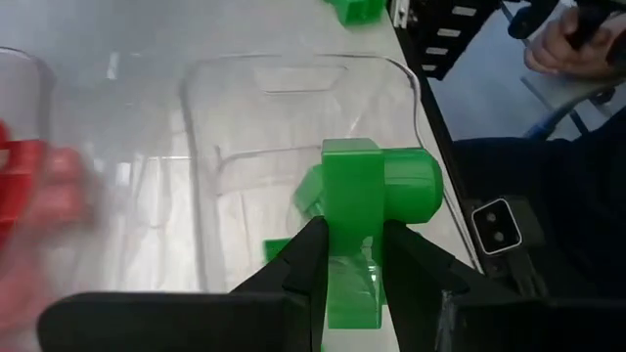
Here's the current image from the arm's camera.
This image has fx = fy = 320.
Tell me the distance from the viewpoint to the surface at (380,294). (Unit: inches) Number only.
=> 4.2
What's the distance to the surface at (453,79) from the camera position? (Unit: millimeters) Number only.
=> 1706
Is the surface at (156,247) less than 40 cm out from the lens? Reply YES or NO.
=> YES.
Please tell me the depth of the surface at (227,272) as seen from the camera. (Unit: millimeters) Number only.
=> 249
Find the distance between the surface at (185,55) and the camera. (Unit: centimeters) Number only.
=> 34.6
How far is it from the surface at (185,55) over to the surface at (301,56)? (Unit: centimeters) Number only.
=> 13.3
